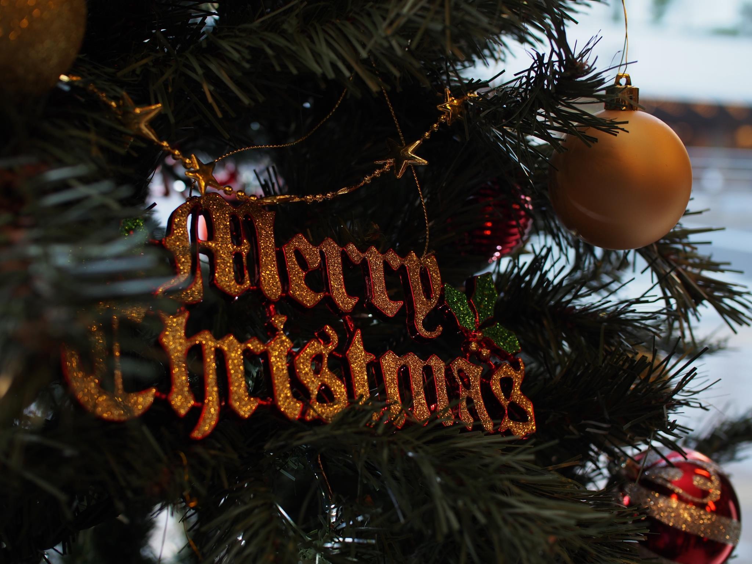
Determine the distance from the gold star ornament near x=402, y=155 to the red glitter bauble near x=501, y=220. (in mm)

76 mm

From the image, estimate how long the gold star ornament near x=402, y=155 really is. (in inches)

0.8 in

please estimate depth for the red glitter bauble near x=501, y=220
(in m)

0.444 m

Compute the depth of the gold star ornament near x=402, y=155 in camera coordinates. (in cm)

39.0 cm

